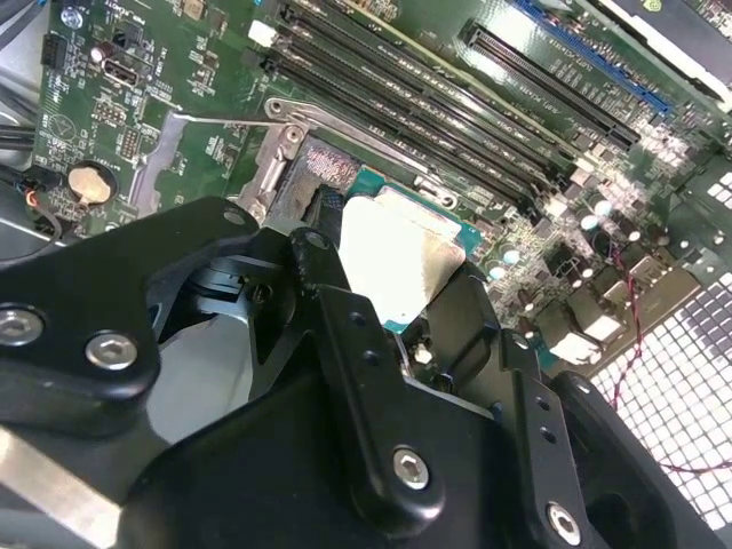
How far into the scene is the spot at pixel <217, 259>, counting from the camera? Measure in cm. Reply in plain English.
The distance from the camera to the spot at pixel <217, 259> is 10 cm.
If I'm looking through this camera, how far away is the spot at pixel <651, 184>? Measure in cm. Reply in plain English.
The scene depth at the spot at pixel <651, 184> is 22 cm.
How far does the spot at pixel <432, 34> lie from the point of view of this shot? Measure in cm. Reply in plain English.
Along the camera's viewing axis, the spot at pixel <432, 34> is 18 cm out.
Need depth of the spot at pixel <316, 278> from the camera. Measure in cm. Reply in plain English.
The distance from the camera to the spot at pixel <316, 278> is 10 cm.
